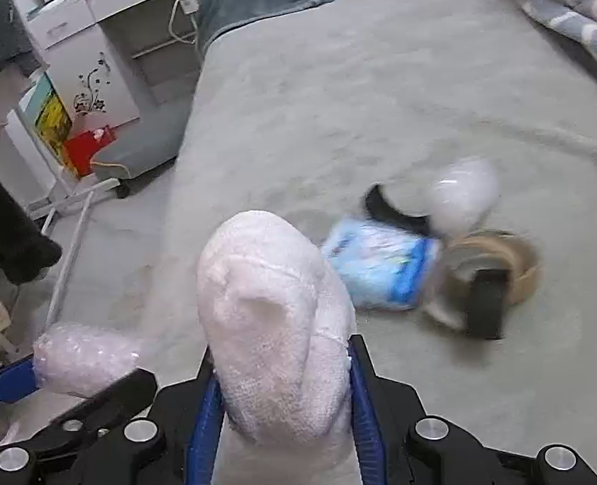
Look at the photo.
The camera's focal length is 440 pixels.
Which of the point at (486, 158) and the point at (281, 13) is at the front, depth-wise?
point at (486, 158)

camera distance: the point at (19, 381) less than the point at (311, 1)? (Y/N)
Y

Checking: how far is the point at (205, 133) from my camera right now, in cm? Leave out the unit.
51.4

